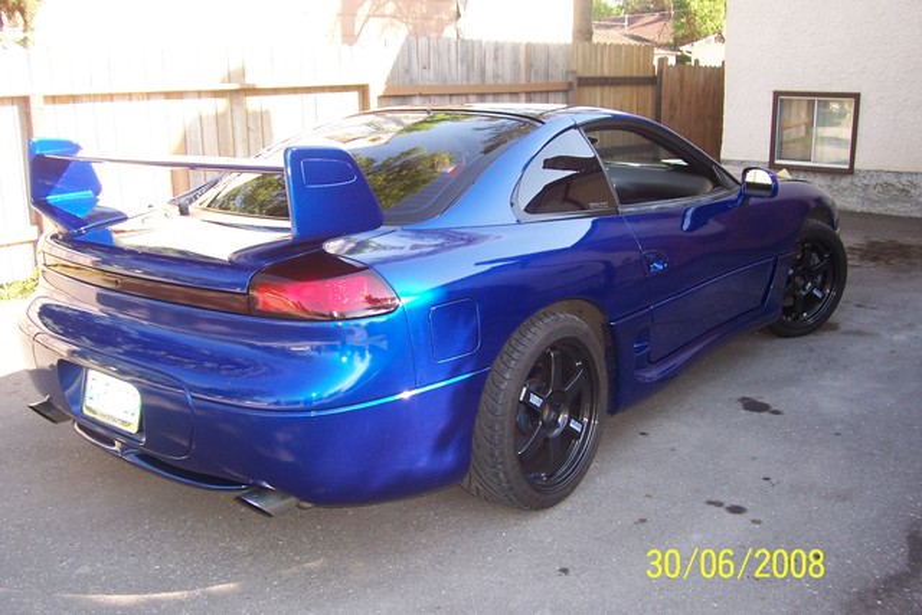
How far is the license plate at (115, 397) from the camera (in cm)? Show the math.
Opposite edges: (83, 391), (141, 412)
Physical size ≈ 18.3 cm
Size in the image = √((141 - 83)² + (412 - 391)²) = 62 px
Focal length ≈ 870 px
Distance = focal length · physical size / size in the image = 870 · 18.3 / 62 = 256.8 cm
